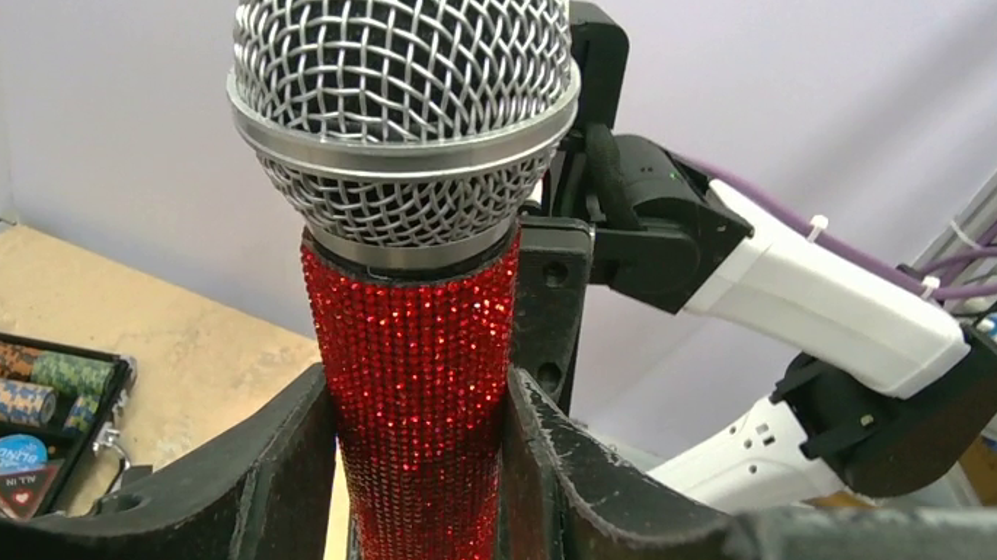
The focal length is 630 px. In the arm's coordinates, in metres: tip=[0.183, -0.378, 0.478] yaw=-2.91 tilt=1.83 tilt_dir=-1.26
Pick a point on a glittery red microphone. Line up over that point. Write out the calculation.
Glittery red microphone: pixel (406, 80)
Going straight down, the gripper lands: below the image
Gap right in the image ≈ -0.020 m
Gap up in the image ≈ -0.042 m, ignoring height (the point only appears above the landing spot because of the viewpoint)
Image right, in the arm's axes = (cos(yaw), sin(yaw)) = (cos(-2.91), sin(-2.91)) = (-0.973, -0.230)
Image up, in the arm's axes = (-sin(yaw), cos(yaw)) = (0.230, -0.973)
Move = gap right × image right + gap up × image up = -0.020 × (-0.973, -0.230) + (-0.042) × (0.230, -0.973) = (0.010, 0.045) m
New position = tip + move = (0.183, -0.378) + (0.010, 0.045) = (0.193, -0.333) m
Distance to move = √(0.010² + 0.045²) = 0.046 m
Lined up already (within 0.02 m)? 0.046 ≥ 0.02, so no
